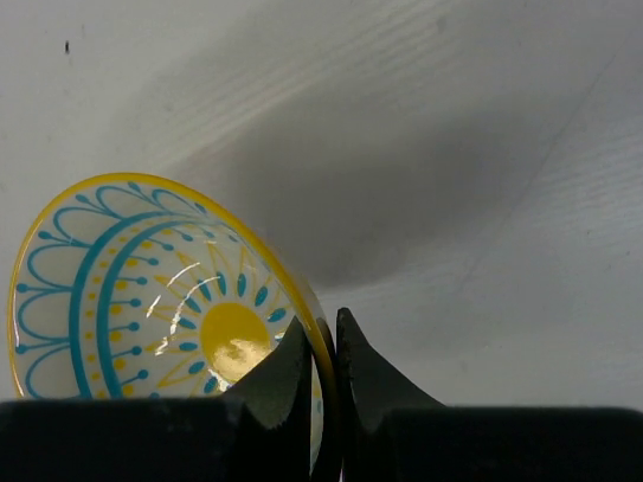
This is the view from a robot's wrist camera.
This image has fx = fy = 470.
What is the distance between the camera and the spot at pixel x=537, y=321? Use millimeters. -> 179 mm.
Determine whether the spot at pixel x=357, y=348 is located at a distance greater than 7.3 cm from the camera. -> Yes.
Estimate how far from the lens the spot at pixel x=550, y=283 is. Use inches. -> 6.8 in.
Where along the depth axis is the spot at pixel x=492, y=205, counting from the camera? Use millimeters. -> 168 mm.
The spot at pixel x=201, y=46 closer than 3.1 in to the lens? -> No.
